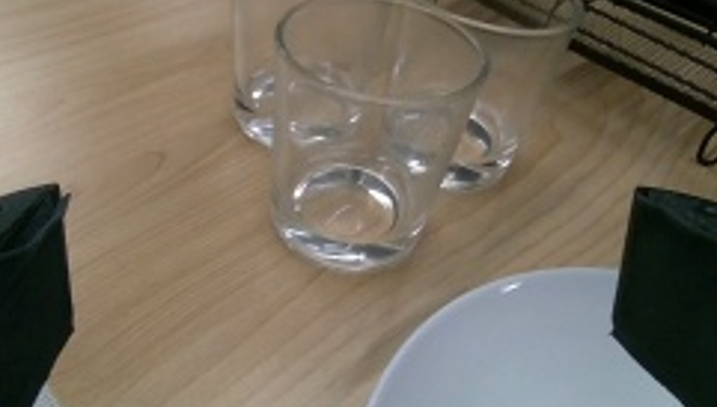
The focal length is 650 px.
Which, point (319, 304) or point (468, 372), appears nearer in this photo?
point (468, 372)

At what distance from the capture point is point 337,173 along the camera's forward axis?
0.729 ft

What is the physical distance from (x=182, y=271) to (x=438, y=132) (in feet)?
0.356

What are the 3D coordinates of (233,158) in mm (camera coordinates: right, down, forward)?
(-58, -21, 294)

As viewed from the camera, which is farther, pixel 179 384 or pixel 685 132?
pixel 685 132

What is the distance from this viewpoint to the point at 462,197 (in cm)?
30.0

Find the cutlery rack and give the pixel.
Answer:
(679, 4)

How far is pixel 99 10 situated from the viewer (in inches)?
14.71

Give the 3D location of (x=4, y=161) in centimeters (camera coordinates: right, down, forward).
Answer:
(-15.6, -1.8, 26.8)

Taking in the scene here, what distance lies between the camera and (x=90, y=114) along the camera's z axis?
0.986ft

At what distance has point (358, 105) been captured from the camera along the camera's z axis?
19.8cm

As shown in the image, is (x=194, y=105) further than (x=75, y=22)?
No

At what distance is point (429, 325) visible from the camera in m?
0.212

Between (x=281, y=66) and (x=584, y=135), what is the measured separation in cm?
20.4

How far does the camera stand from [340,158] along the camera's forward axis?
0.217 metres

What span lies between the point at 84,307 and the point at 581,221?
214mm

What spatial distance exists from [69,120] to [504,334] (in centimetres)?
21.5

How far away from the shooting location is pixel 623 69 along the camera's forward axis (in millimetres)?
347
